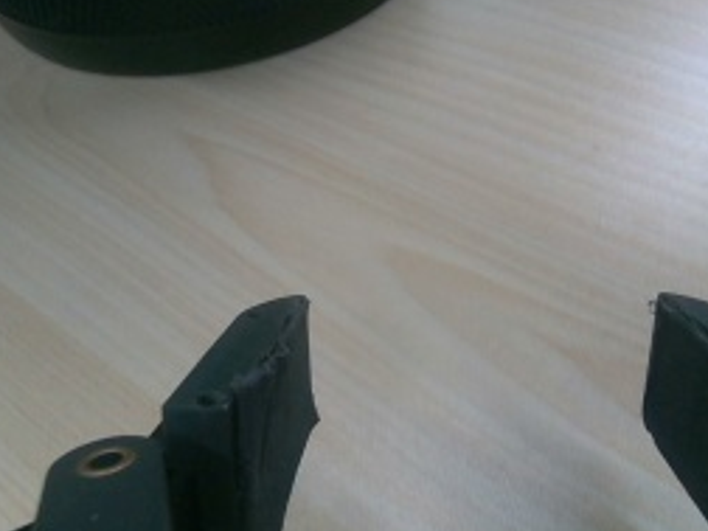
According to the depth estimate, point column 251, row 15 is 21.7 centimetres from the camera.
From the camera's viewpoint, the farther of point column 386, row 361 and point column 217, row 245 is point column 217, row 245.
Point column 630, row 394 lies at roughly 13.3 centimetres from the camera.
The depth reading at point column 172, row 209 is 19.0 centimetres.
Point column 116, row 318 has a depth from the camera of 16.9 centimetres.
